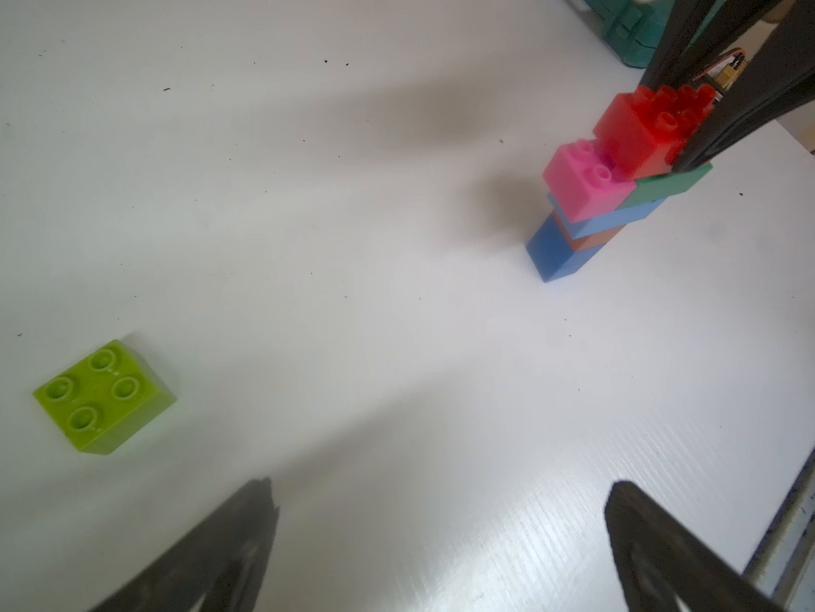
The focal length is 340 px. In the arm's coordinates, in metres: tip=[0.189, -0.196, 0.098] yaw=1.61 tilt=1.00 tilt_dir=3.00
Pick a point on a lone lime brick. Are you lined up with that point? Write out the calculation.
Lone lime brick: pixel (104, 398)
Where the gripper would land if it went straight down: (395, 501)
Error right in the image ≈ -0.127 m
Error up in the image ≈ 0.036 m
Image right, in the arm's axes = (cos(yaw), sin(yaw)) = (cos(1.61), sin(1.61)) = (-0.039, 0.999)
Image up, in the arm's axes = (-sin(yaw), cos(yaw)) = (-0.999, -0.039)
Move = error right × image right + error up × image up = -0.127 × (-0.039, 0.999) + 0.036 × (-0.999, -0.039) = (-0.031, -0.128) m
Goal = tip + move = (0.189, -0.196) + (-0.031, -0.128) = (0.158, -0.324) m
Length of the move = √((-0.031)² + (-0.128)²) = 0.132 m
Lined up (within 0.02 m)? 0.132 ≥ 0.02, so no
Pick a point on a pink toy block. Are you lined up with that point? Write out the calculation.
Pink toy block: pixel (583, 212)
Where the gripper would land if it went straight down: (395, 501)
Error right in the image ≈ 0.078 m
Error up in the image ≈ 0.122 m
Image right, in the arm's axes = (cos(yaw), sin(yaw)) = (cos(1.61), sin(1.61)) = (-0.039, 0.999)
Image up, in the arm's axes = (-sin(yaw), cos(yaw)) = (-0.999, -0.039)
Move = error right × image right + error up × image up = 0.078 × (-0.039, 0.999) + 0.122 × (-0.999, -0.039) = (-0.125, 0.073) m
Goal = tip + move = (0.189, -0.196) + (-0.125, 0.073) = (0.064, -0.123) m
Length of the move = √((-0.125)² + 0.073²) = 0.145 m
Lined up (within 0.02 m)? 0.145 ≥ 0.02, so no
